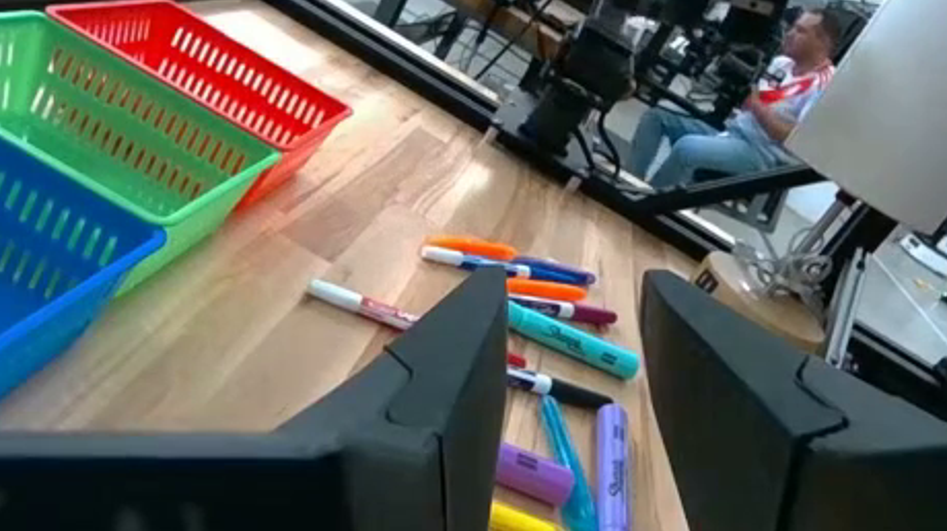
**Suppose a sheet of paper hides the photo's right half. Would most of the blue basket at x=1, y=252 be hidden?**
No.

**If a waterline drawn on the image rose steadily from its bottom edge, which of the blue marker at x=577, y=511 or the teal marker at x=536, y=326 would it reach first?**
The blue marker.

